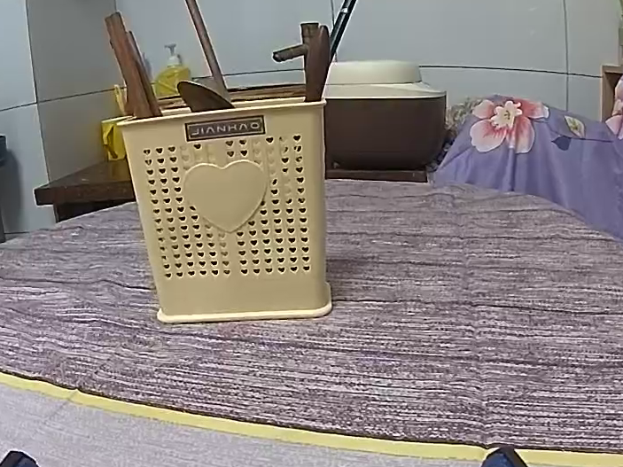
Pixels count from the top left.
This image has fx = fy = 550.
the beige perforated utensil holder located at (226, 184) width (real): 13.0 cm.
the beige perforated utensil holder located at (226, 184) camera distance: 36.2 cm.
